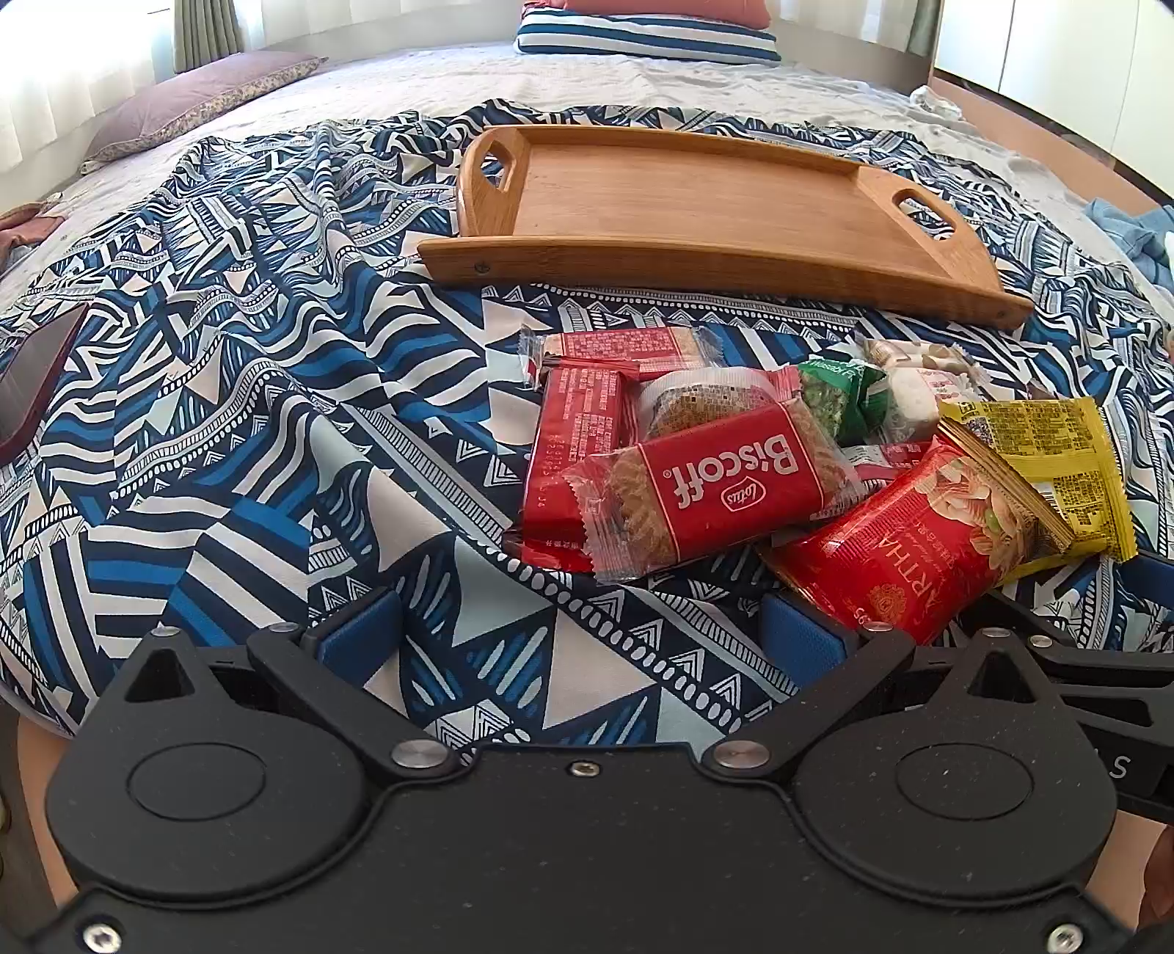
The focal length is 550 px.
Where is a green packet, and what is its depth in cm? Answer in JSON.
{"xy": [845, 395], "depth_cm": 17.4}
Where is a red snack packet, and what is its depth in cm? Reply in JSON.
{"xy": [662, 501], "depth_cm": 14.6}
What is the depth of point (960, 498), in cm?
12.5
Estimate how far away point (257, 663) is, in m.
0.07
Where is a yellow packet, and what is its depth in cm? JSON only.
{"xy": [1045, 428], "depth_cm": 15.8}
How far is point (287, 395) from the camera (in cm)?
17.9
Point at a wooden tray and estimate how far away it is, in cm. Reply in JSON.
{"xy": [588, 203], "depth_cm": 32.5}
